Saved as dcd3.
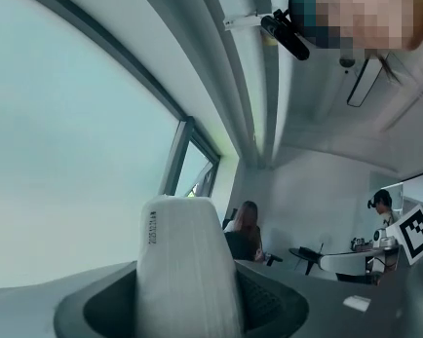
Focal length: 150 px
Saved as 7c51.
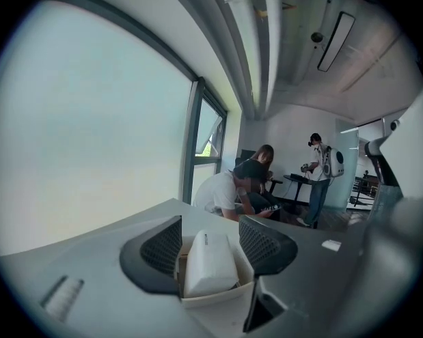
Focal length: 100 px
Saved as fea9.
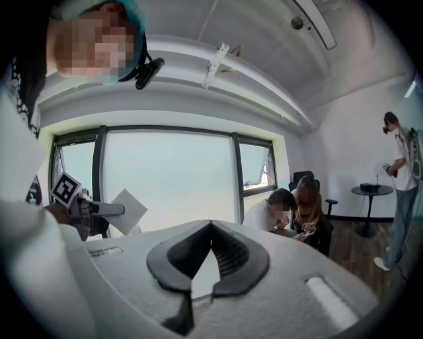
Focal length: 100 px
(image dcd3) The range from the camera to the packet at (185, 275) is 7.1 cm.
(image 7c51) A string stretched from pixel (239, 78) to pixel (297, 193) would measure 236.8 cm.
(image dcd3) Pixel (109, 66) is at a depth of 59.8 cm.
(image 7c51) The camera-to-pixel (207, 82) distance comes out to 91.4 cm.
